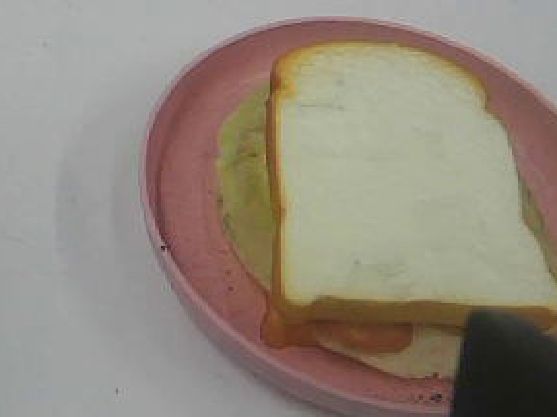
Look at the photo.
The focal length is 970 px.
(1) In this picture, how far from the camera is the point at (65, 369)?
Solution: around 38.2 centimeters
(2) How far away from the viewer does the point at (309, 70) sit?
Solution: around 42.7 centimeters
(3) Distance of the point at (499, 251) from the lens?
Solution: around 38.6 centimeters
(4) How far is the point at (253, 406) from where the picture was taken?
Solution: around 38.7 centimeters
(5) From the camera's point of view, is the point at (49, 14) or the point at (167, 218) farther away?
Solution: the point at (49, 14)
